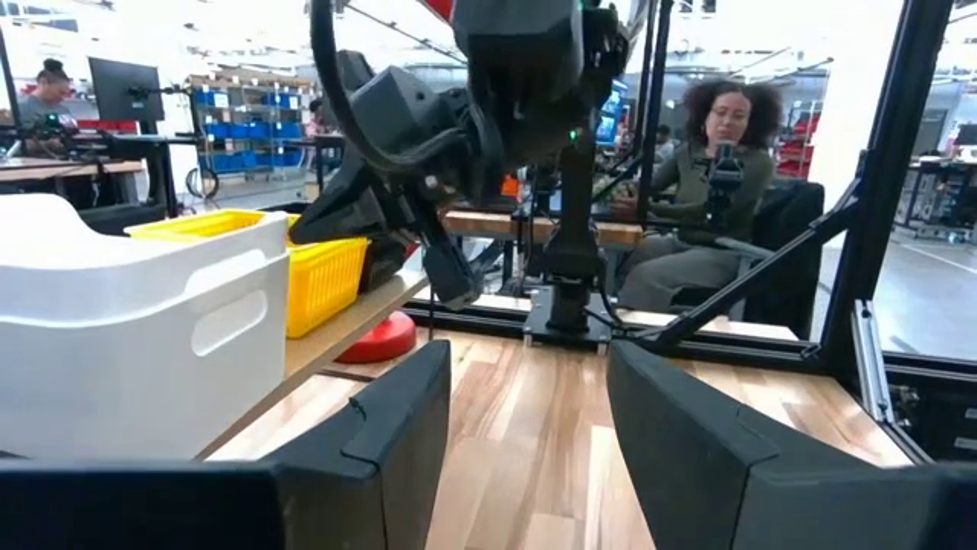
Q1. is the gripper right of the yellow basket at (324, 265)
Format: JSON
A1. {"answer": true}

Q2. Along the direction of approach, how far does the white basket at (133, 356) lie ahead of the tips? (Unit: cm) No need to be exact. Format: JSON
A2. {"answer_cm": 7}

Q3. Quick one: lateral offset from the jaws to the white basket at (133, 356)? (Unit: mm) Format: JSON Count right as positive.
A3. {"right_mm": -148}

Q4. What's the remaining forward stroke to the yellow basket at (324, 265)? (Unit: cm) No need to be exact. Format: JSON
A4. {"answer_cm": 25}

